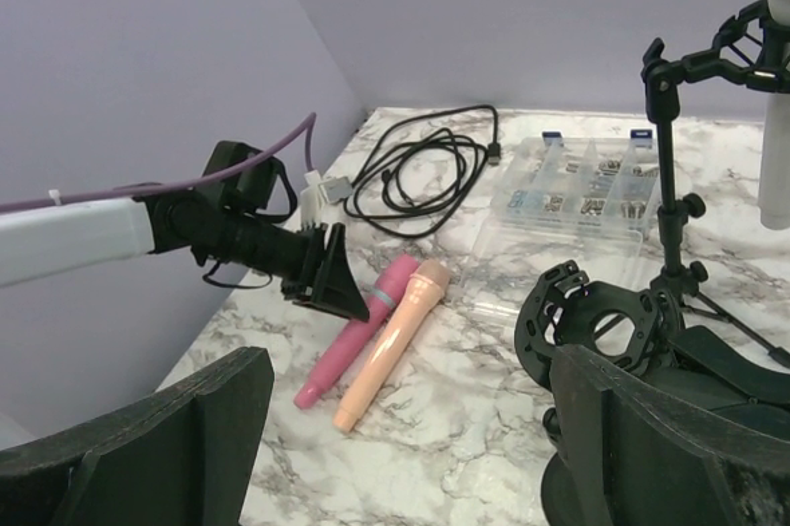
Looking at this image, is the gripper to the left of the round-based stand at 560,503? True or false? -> true
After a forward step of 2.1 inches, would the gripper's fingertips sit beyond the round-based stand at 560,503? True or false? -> false
